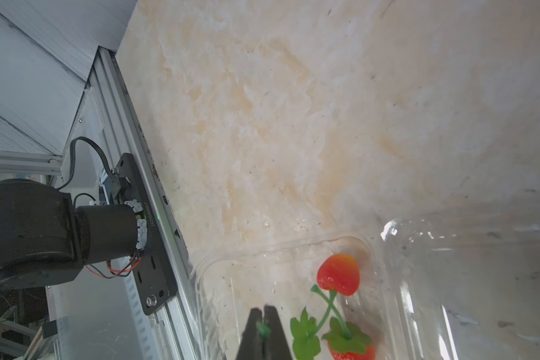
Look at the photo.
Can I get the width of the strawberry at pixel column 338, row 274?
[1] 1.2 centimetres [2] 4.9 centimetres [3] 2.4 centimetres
3

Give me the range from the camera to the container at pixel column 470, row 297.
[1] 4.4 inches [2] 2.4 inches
1

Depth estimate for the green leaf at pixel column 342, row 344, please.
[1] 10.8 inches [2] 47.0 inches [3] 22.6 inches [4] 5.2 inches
4

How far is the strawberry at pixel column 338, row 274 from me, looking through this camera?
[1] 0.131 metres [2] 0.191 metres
1

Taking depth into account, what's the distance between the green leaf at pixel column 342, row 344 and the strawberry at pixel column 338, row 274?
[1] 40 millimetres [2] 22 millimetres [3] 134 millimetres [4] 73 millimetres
1

